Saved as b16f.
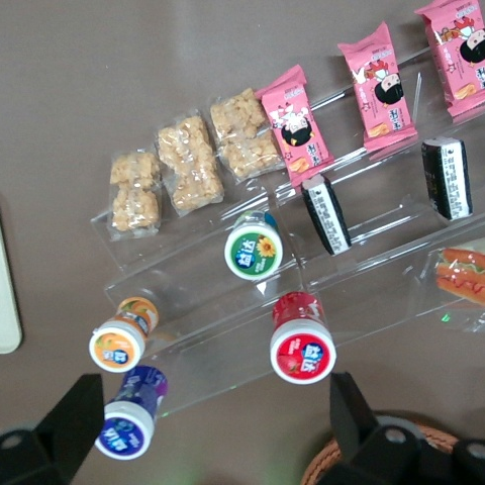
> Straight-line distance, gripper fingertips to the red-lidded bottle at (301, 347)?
18.2 cm.
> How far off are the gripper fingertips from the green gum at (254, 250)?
22.1 cm in a straight line.
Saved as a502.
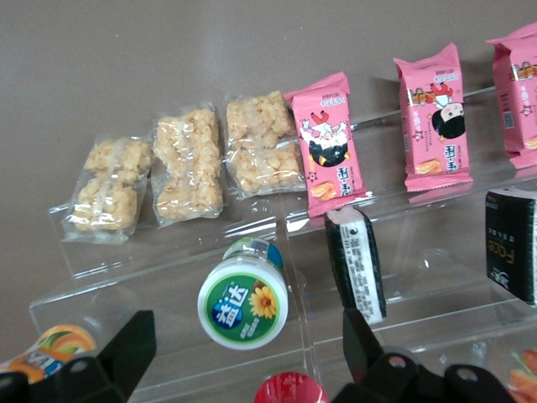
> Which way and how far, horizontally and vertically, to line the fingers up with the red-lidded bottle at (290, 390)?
2.1 cm to the right and 7.2 cm down, then it's aligned.
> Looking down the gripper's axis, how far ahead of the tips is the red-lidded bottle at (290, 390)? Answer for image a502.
4.0 cm or so.
